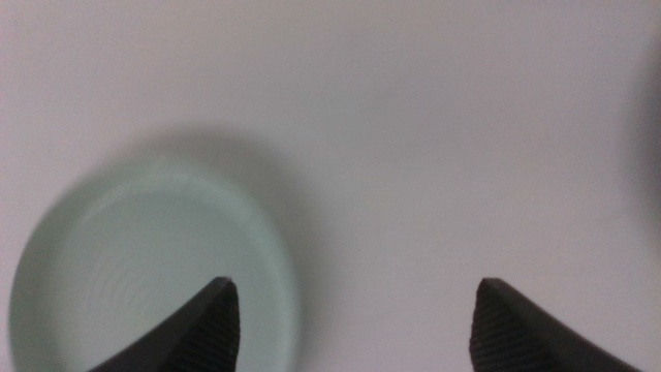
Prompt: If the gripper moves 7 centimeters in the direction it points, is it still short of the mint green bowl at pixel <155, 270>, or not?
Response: yes

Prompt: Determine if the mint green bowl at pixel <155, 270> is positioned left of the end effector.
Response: yes

